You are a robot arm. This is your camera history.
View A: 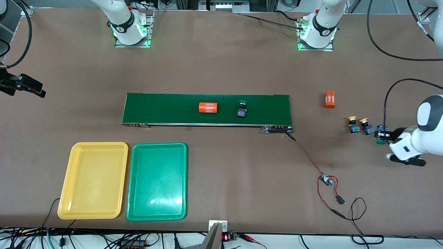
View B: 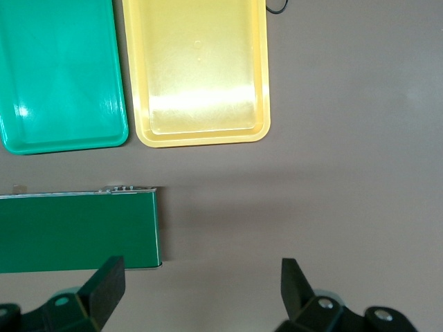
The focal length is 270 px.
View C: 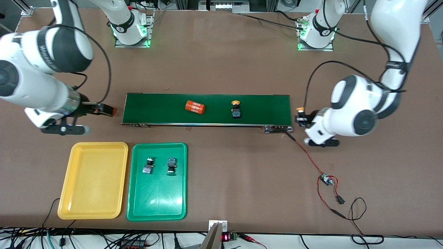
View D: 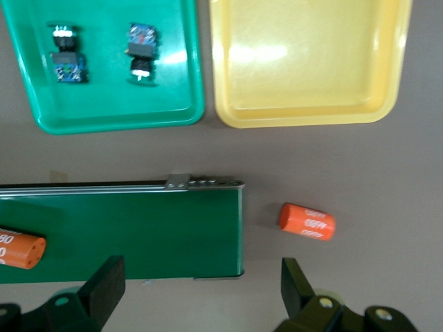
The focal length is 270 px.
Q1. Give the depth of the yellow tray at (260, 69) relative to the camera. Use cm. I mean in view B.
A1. 52.0 centimetres

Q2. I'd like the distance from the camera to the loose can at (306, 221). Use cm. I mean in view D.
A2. 43.6 centimetres

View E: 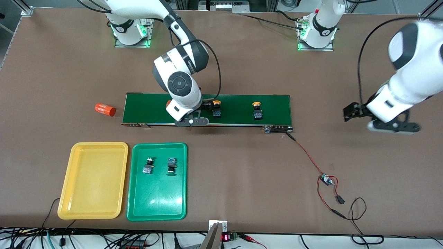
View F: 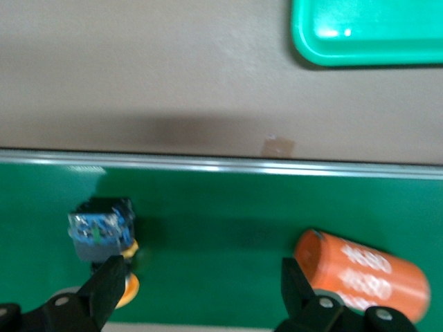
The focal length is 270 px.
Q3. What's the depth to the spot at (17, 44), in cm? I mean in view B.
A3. 52.6 centimetres

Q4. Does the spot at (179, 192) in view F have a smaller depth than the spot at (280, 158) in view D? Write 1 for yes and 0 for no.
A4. 1

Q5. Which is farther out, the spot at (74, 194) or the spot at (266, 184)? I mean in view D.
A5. the spot at (266, 184)

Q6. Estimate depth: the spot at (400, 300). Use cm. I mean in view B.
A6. 60.6 centimetres

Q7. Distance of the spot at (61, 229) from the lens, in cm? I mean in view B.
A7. 50.6 centimetres

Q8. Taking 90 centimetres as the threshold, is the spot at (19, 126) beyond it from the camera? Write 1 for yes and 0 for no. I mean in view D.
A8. 0

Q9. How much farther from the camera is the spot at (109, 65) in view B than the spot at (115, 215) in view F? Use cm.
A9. 33.2 centimetres

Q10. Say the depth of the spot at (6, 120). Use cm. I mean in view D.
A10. 41.5 centimetres

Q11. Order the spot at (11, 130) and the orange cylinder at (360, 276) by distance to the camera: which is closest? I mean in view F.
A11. the orange cylinder at (360, 276)

